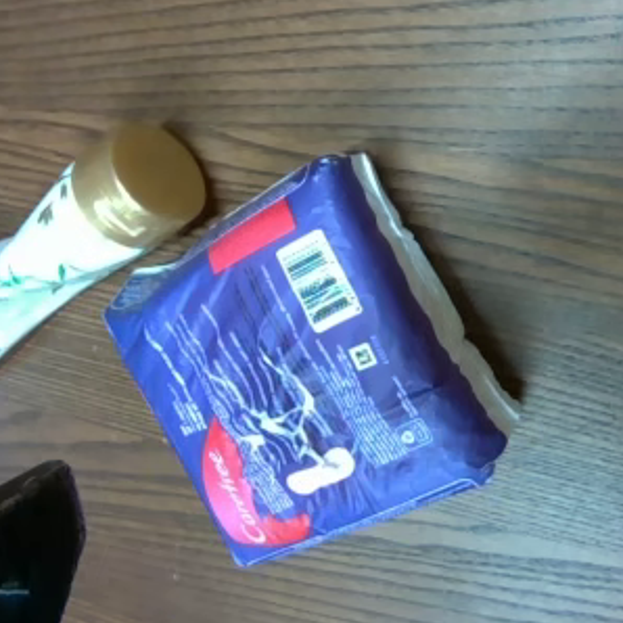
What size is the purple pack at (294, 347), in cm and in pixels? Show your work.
True span ≈ 12.5 cm
Opposite edges: (220, 223), (395, 515)
Span in the image = √((395 − 220)² + (515 − 223)²) = 340 px
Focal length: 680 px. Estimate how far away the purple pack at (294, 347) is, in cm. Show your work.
Distance = focal length × true span ÷ span in the image = 680 × 12.5 ÷ 340 = 25.0 cm
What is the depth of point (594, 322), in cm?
26.6
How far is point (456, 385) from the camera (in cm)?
24.1
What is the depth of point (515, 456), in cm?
28.9
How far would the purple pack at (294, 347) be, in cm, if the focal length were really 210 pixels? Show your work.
Distance = focal length × true span ÷ span in the image = 210 × 12.5 ÷ 340 = 7.7 cm
